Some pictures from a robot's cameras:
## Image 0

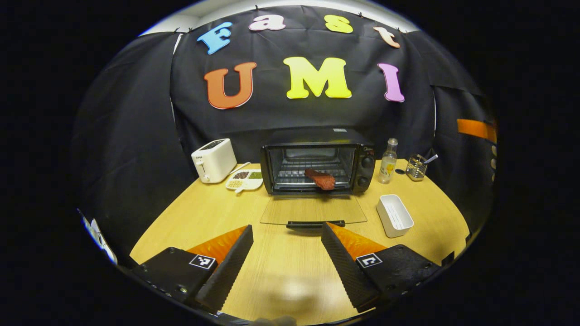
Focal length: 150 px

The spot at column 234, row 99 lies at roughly 612mm from the camera.
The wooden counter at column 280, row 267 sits 224mm from the camera.
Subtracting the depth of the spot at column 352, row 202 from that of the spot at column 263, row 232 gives -77mm.
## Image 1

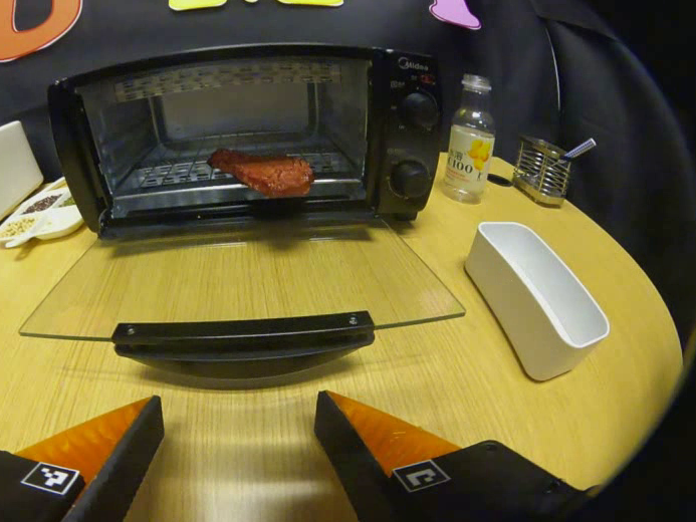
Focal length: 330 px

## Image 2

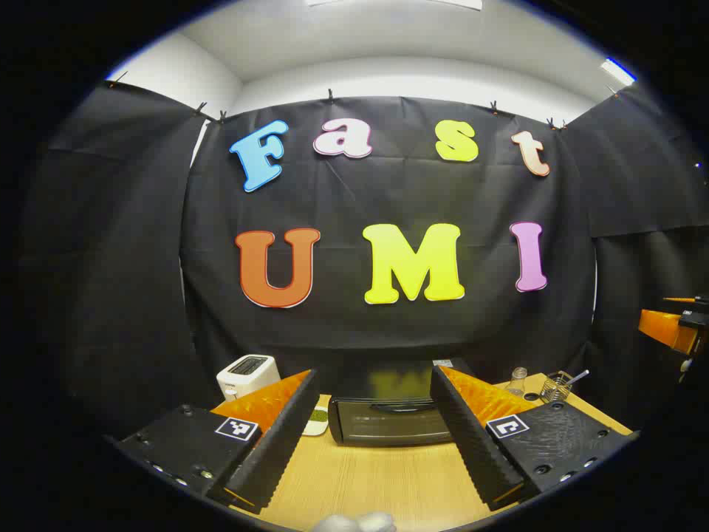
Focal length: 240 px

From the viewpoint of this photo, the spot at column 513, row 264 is 678mm away.
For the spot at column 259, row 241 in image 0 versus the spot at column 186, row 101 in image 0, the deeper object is the spot at column 186, row 101 in image 0.
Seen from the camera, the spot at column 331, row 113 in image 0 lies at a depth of 634mm.
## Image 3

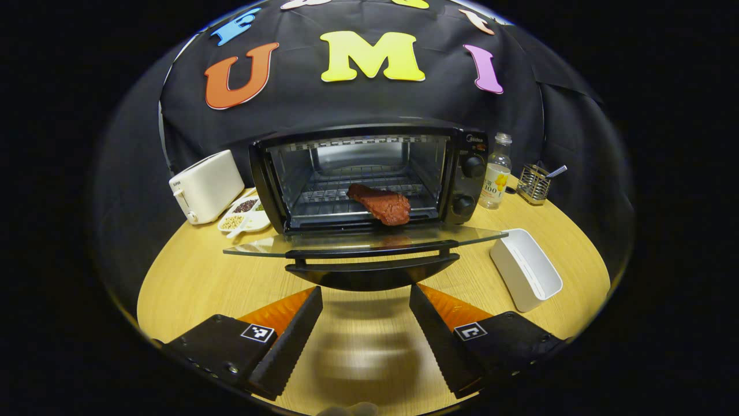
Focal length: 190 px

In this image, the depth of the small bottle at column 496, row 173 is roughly 287mm.
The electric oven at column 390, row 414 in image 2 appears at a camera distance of 353mm.
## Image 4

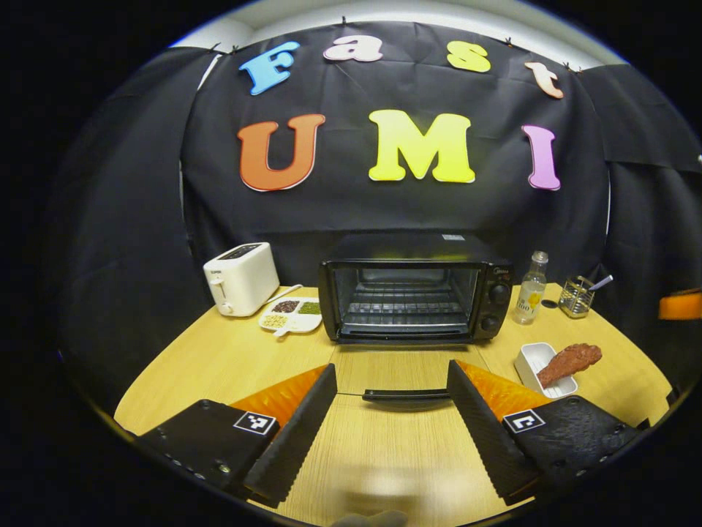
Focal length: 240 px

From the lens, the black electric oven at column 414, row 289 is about 534mm away.
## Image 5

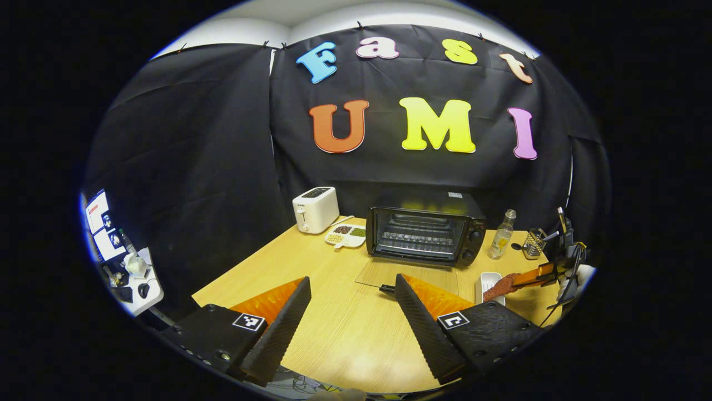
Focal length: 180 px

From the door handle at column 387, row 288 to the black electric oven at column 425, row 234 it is 260mm.
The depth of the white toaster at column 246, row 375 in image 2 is 483mm.
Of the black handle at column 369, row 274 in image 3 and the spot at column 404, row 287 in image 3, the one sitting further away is the spot at column 404, row 287 in image 3.
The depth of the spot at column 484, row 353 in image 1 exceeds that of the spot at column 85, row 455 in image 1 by 141mm.
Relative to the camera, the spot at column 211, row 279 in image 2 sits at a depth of 697mm.
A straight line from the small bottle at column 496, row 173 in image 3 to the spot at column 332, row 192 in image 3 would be 321mm long.
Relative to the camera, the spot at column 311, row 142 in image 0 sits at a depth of 364mm.
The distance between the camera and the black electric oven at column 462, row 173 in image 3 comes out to 217mm.
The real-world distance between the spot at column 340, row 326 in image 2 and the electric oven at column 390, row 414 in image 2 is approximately 379mm.
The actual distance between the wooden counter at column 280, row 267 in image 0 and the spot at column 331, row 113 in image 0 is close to 696mm.
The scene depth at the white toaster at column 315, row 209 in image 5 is 622mm.
